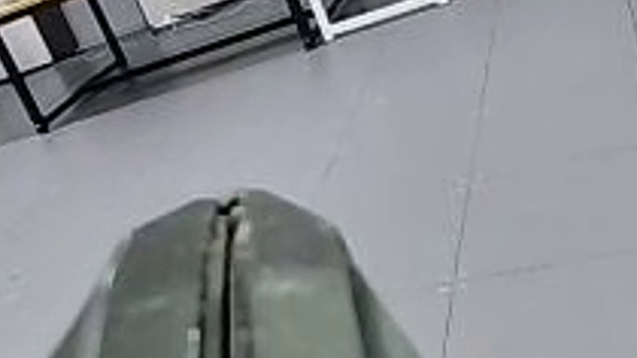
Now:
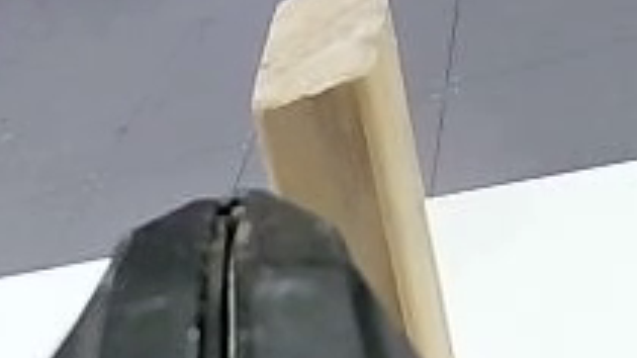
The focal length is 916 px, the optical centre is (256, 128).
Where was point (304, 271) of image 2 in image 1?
on the gripper
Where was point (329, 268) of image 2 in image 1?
on the gripper
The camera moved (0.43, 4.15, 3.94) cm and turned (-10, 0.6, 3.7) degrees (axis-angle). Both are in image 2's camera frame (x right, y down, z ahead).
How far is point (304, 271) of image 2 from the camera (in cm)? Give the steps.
Match in image 1: it moves with the camera, so can't triangulate
Estimated depth ≈ 7.4 cm
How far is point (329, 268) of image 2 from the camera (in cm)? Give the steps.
Match in image 1: it moves with the camera, so can't triangulate
Estimated depth ≈ 7.5 cm
